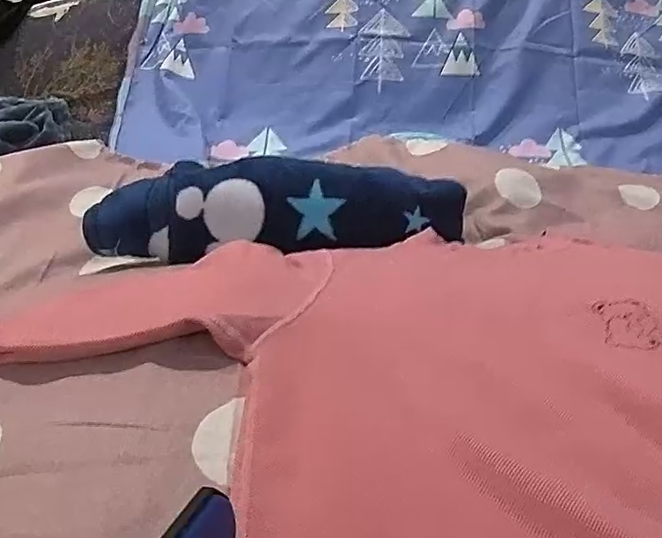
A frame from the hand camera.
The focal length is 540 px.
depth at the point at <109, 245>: 0.496 meters
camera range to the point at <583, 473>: 0.225 meters
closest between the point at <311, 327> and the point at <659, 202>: the point at <311, 327>
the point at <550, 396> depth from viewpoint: 0.276 meters
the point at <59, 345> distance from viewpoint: 0.335 meters
